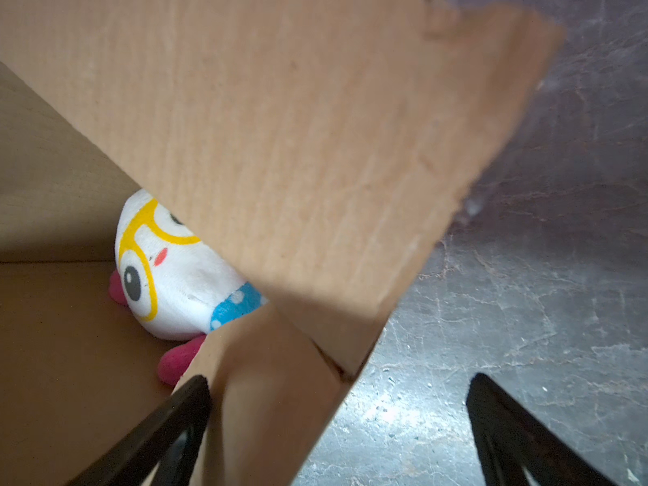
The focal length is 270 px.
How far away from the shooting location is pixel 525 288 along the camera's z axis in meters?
0.19

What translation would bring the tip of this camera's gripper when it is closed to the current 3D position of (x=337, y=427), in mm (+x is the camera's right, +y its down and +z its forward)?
(9, 94, 134)

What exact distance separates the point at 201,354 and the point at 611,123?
277mm

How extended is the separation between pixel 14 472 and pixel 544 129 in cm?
33.5

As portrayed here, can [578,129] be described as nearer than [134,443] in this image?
No

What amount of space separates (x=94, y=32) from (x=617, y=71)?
0.28m

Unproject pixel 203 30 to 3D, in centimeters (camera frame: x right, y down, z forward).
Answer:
(-2.6, -4.4, 6.0)

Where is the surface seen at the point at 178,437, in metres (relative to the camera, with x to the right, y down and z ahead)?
(-0.043, 0.054, 0.084)

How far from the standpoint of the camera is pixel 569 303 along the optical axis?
17.9cm

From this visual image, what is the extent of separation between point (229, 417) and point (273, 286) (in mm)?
55

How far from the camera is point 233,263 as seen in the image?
0.242 feet

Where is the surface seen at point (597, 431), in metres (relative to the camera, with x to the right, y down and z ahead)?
(0.178, 0.114, 0.172)

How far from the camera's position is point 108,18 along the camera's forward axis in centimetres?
7.6

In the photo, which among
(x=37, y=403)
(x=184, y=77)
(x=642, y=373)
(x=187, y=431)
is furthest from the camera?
(x=642, y=373)

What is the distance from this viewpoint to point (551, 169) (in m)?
0.18

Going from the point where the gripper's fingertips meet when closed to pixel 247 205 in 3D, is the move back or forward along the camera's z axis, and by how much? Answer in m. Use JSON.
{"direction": "back", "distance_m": 0.030}

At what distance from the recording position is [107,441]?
0.15 m

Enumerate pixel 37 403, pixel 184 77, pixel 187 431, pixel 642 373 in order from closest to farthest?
pixel 184 77
pixel 187 431
pixel 37 403
pixel 642 373

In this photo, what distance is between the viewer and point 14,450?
0.13 metres

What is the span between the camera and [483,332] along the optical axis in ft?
0.64

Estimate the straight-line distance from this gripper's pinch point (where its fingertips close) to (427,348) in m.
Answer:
0.14

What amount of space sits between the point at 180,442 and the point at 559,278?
228mm

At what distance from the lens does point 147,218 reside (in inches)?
7.33

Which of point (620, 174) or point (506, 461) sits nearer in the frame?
point (506, 461)

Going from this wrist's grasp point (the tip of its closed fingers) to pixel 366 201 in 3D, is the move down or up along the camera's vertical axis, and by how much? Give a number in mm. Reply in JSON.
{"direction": "up", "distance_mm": 55}

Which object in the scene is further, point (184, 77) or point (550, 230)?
point (550, 230)
